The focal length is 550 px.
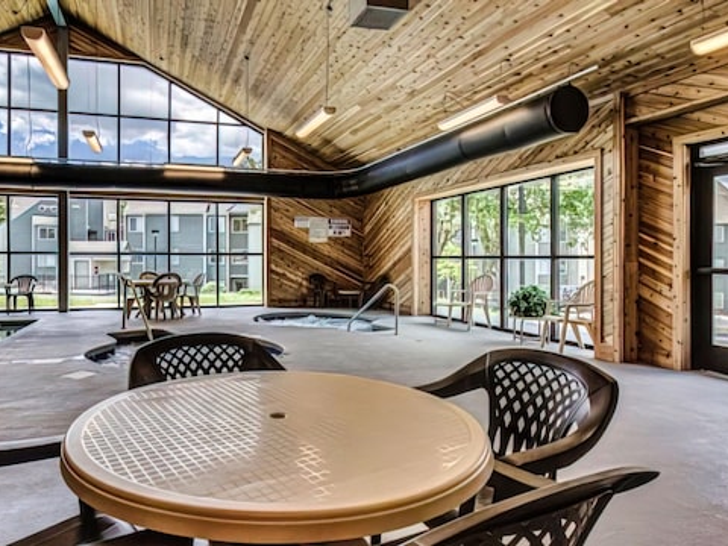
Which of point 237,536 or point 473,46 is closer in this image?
point 237,536

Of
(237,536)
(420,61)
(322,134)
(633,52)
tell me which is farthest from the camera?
(322,134)

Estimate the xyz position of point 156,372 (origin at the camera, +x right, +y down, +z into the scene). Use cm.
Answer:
(-84, 40, 218)

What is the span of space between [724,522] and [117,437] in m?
2.52

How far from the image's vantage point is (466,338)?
25.5 ft

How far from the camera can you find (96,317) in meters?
9.77

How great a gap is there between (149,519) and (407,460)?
0.52 metres

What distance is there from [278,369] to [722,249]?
16.6ft

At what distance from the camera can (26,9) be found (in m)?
10.0

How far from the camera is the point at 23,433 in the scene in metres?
3.35

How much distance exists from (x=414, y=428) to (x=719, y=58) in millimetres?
5293

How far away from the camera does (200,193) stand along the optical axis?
10070 mm

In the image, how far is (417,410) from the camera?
1537mm

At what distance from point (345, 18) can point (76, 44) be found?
7647 millimetres

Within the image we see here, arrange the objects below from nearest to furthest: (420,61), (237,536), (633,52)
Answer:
(237,536), (633,52), (420,61)

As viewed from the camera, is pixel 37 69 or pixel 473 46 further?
pixel 37 69

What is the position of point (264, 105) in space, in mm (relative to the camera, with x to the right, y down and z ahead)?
(-1940, -3259, 10556)

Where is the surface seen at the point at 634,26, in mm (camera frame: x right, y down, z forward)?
(2387, -2181, 4990)

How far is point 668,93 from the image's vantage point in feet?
18.4

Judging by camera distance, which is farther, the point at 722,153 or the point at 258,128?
the point at 258,128

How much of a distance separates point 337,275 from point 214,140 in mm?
4090

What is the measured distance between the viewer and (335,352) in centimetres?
644

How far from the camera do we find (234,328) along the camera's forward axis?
8685 millimetres
